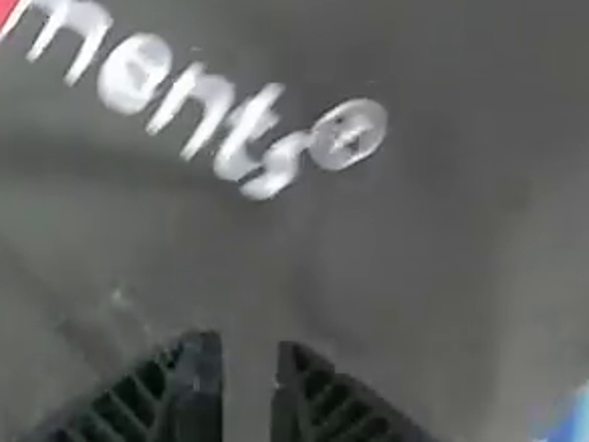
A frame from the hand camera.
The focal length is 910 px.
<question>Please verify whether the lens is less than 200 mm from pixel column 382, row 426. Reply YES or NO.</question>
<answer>YES</answer>
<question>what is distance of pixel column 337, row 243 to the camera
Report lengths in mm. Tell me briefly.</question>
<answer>Roughly 219 mm.</answer>
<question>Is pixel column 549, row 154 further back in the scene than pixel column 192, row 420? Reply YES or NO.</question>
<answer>YES</answer>
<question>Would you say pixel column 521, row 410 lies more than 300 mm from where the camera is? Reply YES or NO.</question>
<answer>NO</answer>
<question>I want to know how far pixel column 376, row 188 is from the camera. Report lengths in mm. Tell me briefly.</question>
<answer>It's 220 mm away.</answer>
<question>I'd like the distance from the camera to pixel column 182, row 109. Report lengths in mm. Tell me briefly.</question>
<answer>The depth is 207 mm.</answer>
